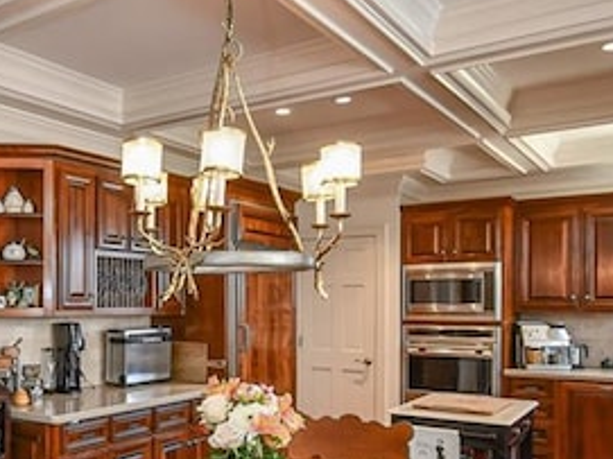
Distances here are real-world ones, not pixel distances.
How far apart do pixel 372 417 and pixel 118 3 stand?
4.44m

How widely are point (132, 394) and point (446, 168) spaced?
339 centimetres

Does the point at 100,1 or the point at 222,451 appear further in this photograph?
the point at 100,1

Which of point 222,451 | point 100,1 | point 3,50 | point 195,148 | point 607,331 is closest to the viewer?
point 222,451

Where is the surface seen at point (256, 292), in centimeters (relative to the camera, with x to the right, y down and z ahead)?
(-42, 52, 556)

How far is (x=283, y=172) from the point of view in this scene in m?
6.27

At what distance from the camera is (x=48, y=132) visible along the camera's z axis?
4035mm

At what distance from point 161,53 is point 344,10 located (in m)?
1.25

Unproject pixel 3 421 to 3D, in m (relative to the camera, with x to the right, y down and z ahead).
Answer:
(-1.48, 0.94, 3.07)

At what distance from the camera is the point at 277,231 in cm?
604

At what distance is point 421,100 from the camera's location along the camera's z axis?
4.31m

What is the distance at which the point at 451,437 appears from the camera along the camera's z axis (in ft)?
12.0

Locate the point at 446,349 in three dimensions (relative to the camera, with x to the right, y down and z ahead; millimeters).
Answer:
(1151, 1044, 6113)

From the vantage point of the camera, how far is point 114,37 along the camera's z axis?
340cm

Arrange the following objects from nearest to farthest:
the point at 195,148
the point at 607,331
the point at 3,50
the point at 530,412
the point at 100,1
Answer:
the point at 100,1, the point at 3,50, the point at 530,412, the point at 195,148, the point at 607,331

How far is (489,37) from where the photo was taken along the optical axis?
330 cm

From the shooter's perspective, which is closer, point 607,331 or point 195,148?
point 195,148

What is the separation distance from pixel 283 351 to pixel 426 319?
1274 mm

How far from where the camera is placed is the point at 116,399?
367cm

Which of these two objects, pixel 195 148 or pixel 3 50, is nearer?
pixel 3 50

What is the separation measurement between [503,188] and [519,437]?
291cm

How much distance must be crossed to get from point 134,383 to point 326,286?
2889mm

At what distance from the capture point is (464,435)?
370cm
